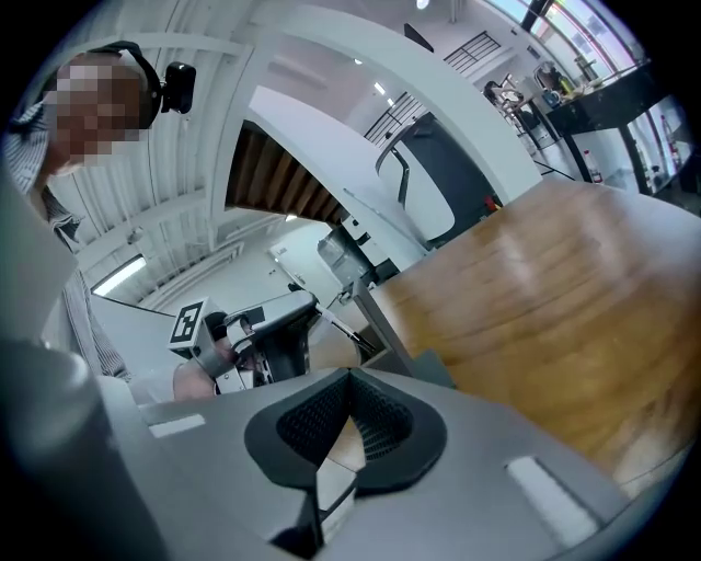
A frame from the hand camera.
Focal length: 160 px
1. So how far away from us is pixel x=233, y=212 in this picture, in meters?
Close to 2.103 m.
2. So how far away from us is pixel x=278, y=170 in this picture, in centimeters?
192.5 cm, roughly.
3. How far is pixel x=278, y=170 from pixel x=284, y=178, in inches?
Around 5.3 in.
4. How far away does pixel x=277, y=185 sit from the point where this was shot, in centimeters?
It's roughly 209.6 cm from the lens.
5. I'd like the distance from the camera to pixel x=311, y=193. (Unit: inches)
Approximately 96.0 in.
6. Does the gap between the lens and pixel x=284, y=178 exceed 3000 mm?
No.
